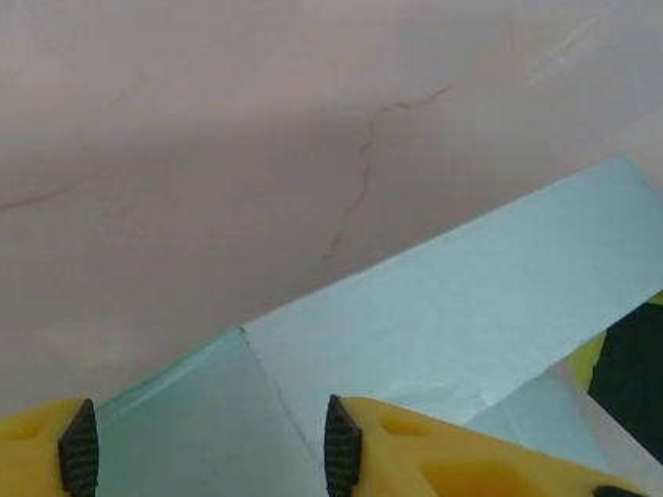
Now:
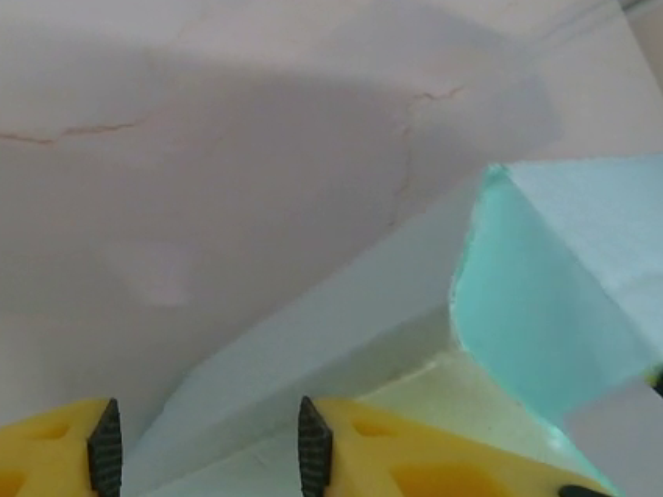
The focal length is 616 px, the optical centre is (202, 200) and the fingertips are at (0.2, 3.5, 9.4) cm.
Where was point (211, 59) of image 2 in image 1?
[146, 121]
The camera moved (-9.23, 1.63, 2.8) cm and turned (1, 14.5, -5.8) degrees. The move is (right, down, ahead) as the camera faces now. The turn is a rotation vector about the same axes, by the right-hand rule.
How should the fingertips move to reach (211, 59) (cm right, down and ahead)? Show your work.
Match in image 1: (146, 121)
Lens distortion: small
Without the rotation = (146, 121) rotated by (-1, -14.5, 5.8) degrees = (-9, 114)
Disparity in x = -9 - 211 = -220 px
Pixels from centre = -9 - 202 = -211 px
Depth = (focal length · move right - pixels from centre · move ahead) / disparity = (616 · (-9.23) - (-211) · 2.8) / (-220) = (-5685.68 - (-590.8)) / (-220) = -5094.88 / (-220) = 23.2 cm
Right of the camera = (x - centre x) · depth / focal length = (211 - 202) · 23.2 / 616 = 0.3 cm
Down from the camera = (y - centre y) · depth / focal length = (59 - 200) · 23.2 / 616 = -5.3 cm
From the fingertips = (right, down, depth) - fingertips = (0.3, -5.3, 23.2) - (0.2, 3.5, 9.4) = (0.1, -8.8, 13.8) cm
Between the fingers? no
